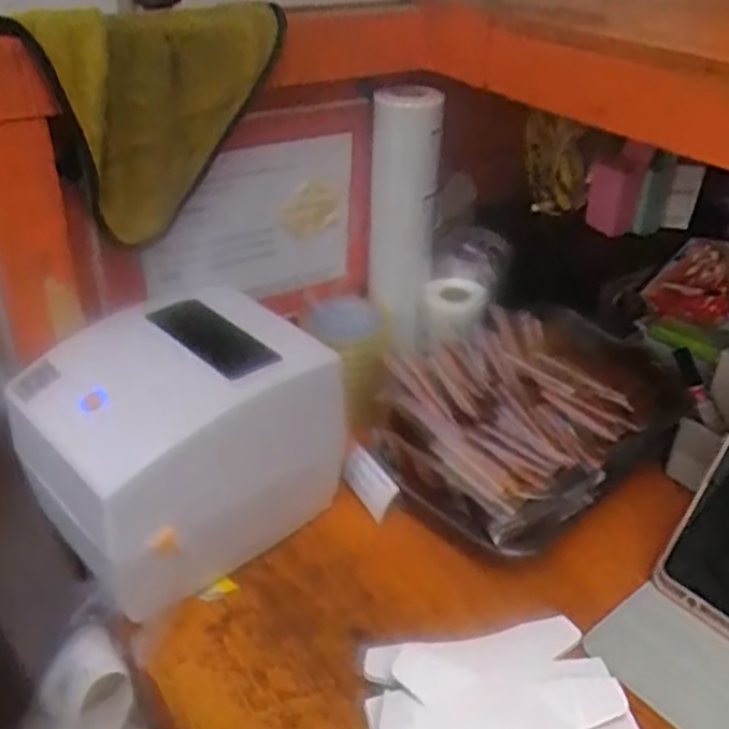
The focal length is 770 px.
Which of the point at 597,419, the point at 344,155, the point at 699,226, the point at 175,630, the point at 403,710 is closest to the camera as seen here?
the point at 403,710

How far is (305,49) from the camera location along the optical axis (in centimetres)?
68.1

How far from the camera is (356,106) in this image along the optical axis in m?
0.755

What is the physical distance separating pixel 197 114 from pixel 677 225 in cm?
54.8

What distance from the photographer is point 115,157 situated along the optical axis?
23.79 inches

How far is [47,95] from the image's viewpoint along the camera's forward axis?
0.552 meters

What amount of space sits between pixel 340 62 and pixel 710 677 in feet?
1.963

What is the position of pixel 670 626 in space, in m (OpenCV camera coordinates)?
(0.235, 0.201, 0.593)

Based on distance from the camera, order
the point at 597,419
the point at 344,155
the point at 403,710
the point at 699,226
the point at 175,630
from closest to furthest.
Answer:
1. the point at 403,710
2. the point at 175,630
3. the point at 597,419
4. the point at 344,155
5. the point at 699,226

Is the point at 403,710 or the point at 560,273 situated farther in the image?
the point at 560,273

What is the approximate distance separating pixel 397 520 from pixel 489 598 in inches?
4.13

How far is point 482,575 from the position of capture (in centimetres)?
64.7

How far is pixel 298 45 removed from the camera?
0.675m

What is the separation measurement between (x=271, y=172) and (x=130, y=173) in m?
0.149

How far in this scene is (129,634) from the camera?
57.8 cm

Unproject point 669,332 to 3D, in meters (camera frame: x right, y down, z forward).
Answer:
(0.329, -0.034, 0.832)

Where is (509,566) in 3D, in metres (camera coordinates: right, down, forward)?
(0.125, 0.174, 0.665)

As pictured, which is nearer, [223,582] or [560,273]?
[223,582]

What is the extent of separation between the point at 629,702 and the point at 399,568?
198 mm

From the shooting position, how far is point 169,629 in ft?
1.924

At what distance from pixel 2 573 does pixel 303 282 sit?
626 millimetres

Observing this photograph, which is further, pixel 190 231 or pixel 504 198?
pixel 504 198

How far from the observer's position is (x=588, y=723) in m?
0.525
